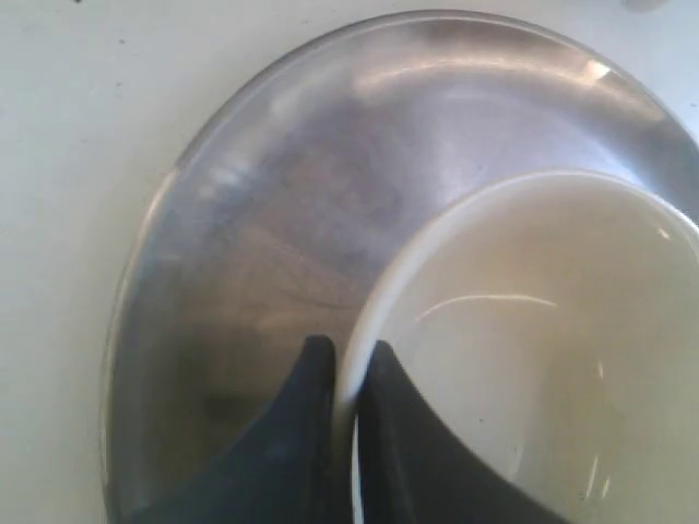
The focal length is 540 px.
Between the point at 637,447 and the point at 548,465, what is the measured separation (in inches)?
0.99

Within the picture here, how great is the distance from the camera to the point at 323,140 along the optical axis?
0.183m

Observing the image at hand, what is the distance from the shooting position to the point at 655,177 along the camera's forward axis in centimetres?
21.9

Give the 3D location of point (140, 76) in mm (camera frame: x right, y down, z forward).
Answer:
(-65, -51, 170)

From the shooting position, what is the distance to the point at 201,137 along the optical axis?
0.548ft

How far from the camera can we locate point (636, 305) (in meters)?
0.159

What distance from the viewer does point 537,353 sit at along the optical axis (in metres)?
0.167

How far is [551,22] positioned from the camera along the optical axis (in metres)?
0.229

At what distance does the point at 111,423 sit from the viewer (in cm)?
14.9

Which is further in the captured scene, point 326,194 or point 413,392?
point 326,194

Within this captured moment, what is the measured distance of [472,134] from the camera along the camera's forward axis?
0.202 meters

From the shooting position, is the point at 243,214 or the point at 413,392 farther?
the point at 243,214

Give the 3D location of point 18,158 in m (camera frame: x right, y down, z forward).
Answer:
(-0.094, -0.023, 0.155)

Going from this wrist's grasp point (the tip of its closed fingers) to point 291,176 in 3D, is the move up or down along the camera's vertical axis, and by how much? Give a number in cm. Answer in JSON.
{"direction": "up", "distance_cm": 5.3}

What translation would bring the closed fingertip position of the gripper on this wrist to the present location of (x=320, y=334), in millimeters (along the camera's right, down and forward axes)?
(-8, -1, 52)

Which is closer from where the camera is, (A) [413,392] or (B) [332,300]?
(A) [413,392]

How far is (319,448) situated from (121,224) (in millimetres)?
109

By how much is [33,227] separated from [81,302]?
0.025 metres

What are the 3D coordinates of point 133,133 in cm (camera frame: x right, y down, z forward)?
(-6.6, -3.2, 16.6)

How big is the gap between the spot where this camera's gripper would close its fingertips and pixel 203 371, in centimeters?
5.8

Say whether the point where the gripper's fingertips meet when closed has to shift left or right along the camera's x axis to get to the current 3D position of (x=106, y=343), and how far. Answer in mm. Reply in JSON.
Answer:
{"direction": "left", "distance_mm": 68}

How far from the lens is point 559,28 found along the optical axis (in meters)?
0.230

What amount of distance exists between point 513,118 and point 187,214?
0.127m

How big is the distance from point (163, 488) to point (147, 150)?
0.098 meters

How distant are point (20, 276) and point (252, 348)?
0.221 ft
